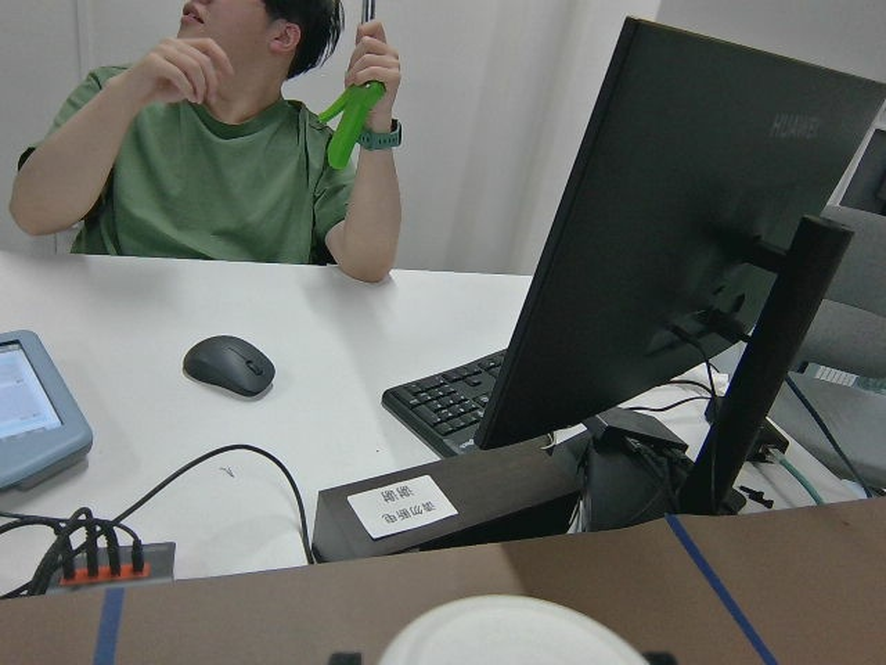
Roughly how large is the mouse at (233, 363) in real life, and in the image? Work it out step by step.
Real size ≈ 10.0 cm
Opposite edges: (190, 349), (274, 377)
Apparent size = √((274 - 190)² + (377 - 349)²) = 89 px
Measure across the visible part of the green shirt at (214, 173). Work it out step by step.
Real size ≈ 21.8 cm
Opposite edges: (211, 257), (217, 119)
Apparent size = √((217 - 211)² + (257 - 119)²) = 138 px
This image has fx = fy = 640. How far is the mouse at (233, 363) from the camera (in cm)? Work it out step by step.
Depth = focal length × real size / apparent size = 640 × 10.0 / 89 = 71.9 cm
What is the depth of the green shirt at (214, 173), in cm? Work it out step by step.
Depth = focal length × real size / apparent size = 640 × 21.8 / 138 = 101.1 cm
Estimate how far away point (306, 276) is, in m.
1.01
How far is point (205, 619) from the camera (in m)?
0.37
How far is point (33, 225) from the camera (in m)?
0.86
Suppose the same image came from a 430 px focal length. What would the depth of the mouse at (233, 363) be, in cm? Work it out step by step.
Depth = focal length × real size / apparent size = 430 × 10.0 / 89 = 48.3 cm
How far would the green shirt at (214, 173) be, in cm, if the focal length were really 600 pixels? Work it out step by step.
Depth = focal length × real size / apparent size = 600 × 21.8 / 138 = 94.8 cm
